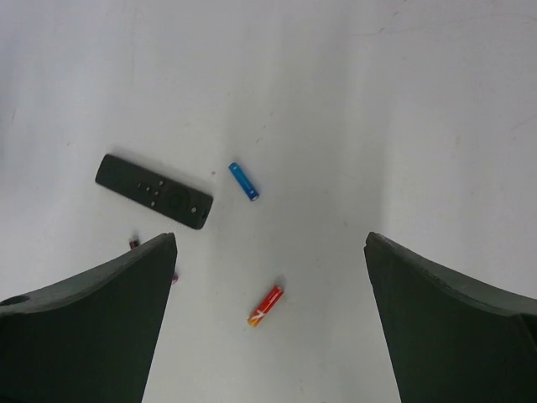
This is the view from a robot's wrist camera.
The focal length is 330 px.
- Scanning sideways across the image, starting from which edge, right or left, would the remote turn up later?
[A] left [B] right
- [B] right
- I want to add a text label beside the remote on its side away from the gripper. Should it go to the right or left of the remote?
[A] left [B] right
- [A] left
